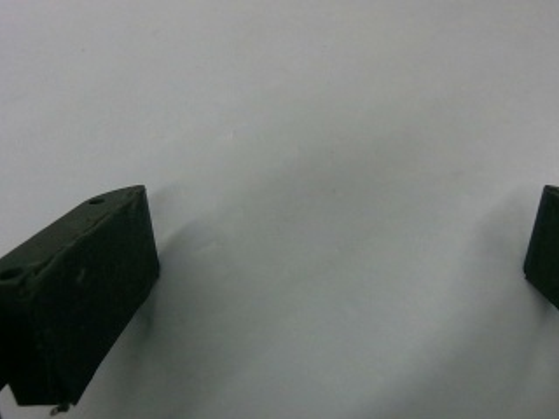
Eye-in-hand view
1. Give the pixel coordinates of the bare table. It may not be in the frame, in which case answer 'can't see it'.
[329, 112]
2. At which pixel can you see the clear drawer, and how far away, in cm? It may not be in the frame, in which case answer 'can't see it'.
can't see it
